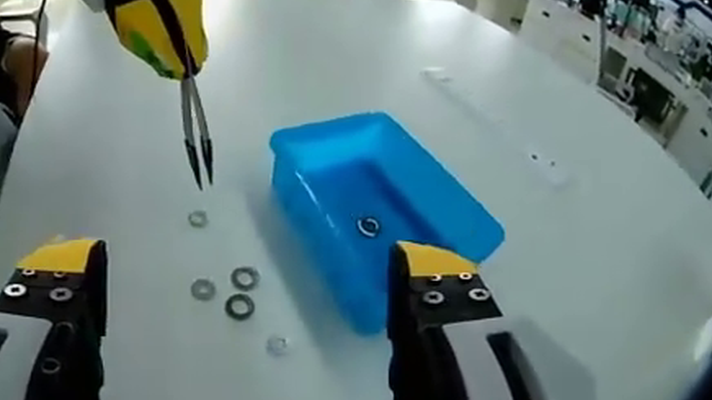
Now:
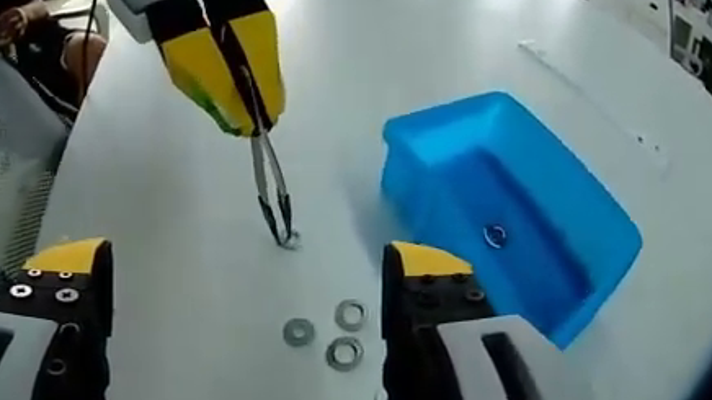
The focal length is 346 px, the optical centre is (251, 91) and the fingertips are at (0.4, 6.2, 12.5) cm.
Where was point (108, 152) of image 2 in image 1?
[51, 149]
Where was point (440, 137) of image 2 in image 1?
[323, 148]
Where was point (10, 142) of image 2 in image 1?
out of view
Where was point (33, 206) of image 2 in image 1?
out of view
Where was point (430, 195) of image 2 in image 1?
[310, 192]
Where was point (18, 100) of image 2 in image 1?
out of view
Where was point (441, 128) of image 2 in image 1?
[325, 140]
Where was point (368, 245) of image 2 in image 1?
[258, 226]
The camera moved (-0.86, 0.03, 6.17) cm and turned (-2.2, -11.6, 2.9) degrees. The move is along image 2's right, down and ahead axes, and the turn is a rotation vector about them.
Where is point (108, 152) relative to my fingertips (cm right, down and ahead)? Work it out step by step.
In image 1: (51, 149)
Lens distortion: too large to triangulate
Depth ≈ 26.8 cm
Right of the camera ≈ -11.9 cm
Down from the camera ≈ 5.1 cm
Offset = (right, down, depth) - fingertips = (-11.9, 5.1, 26.8) - (0.4, 6.2, 12.5) = (-12.3, -1.1, 14.3) cm
Would closing now pinch that exact spot? no
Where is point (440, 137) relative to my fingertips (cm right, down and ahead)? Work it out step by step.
In image 1: (323, 148)
Lens distortion: too large to triangulate
Depth ≈ 21.1 cm
Right of the camera ≈ 13.0 cm
Down from the camera ≈ 3.2 cm
Offset = (right, down, depth) - fingertips = (13.0, 3.2, 21.1) - (0.4, 6.2, 12.5) = (12.6, -3.0, 8.6) cm
Would closing now pinch that exact spot? no
